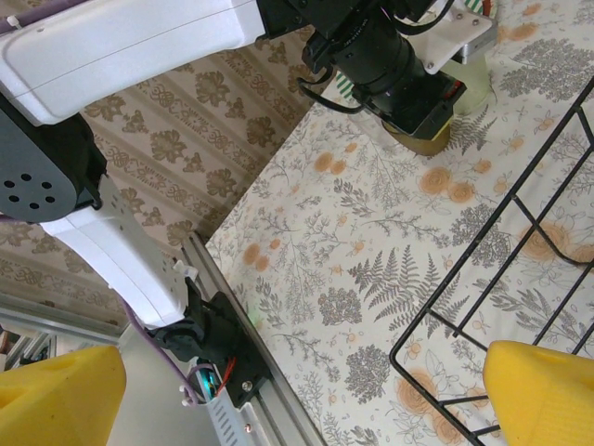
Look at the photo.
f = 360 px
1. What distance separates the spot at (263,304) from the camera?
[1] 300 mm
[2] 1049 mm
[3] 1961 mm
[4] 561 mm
[4]
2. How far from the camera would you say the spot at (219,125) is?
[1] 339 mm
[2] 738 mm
[2]
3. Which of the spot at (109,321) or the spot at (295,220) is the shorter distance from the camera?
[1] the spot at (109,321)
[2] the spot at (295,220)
[2]
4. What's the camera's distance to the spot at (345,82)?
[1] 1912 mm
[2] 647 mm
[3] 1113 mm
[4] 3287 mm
[2]
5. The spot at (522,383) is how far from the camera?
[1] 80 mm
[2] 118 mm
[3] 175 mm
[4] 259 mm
[1]
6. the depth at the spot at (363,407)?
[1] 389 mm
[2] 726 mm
[1]
